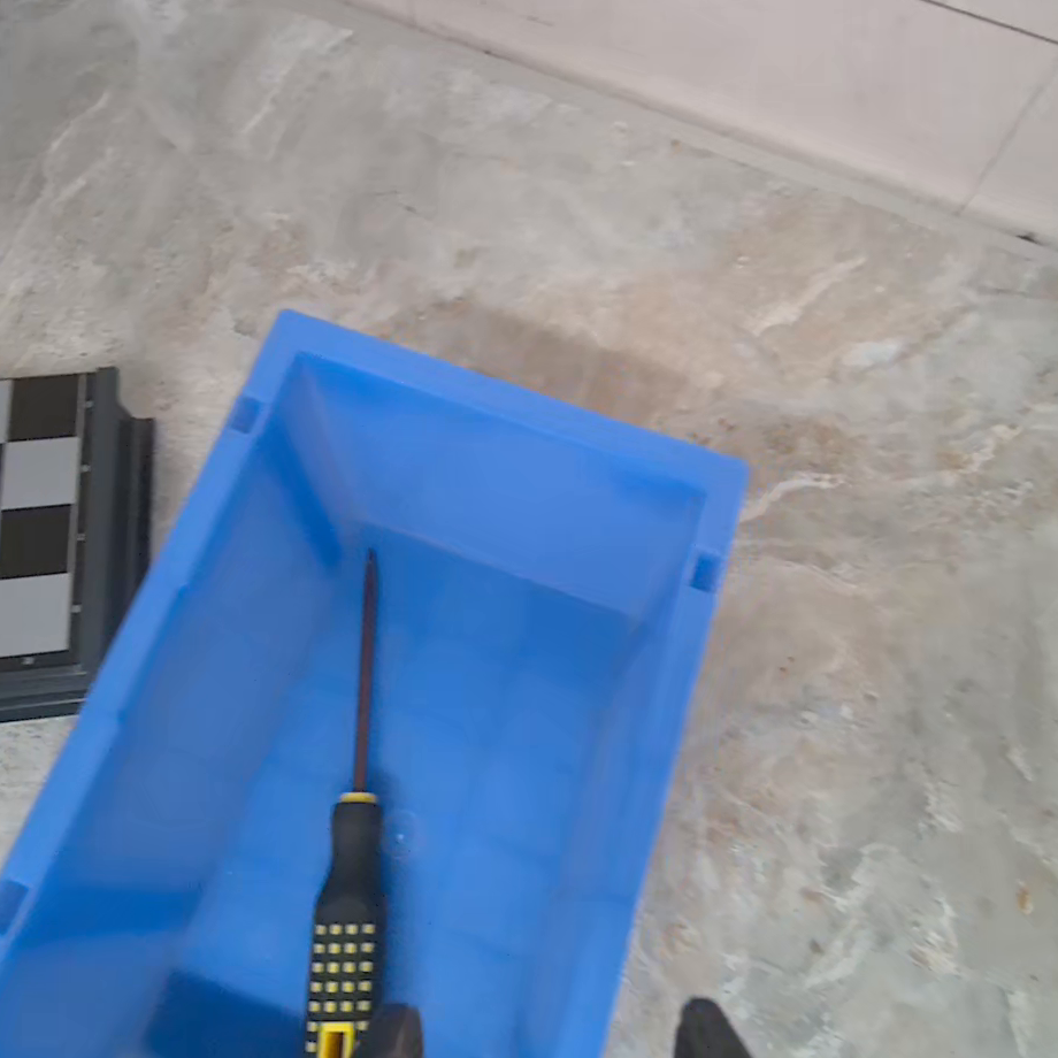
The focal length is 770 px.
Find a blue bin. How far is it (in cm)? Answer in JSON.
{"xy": [109, 1037], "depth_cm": 24.9}
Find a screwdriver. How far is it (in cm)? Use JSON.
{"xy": [347, 913], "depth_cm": 26.6}
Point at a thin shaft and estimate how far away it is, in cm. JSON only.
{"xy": [370, 554], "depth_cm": 32.7}
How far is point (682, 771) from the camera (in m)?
0.31
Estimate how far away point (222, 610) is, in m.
0.24
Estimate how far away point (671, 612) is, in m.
0.22
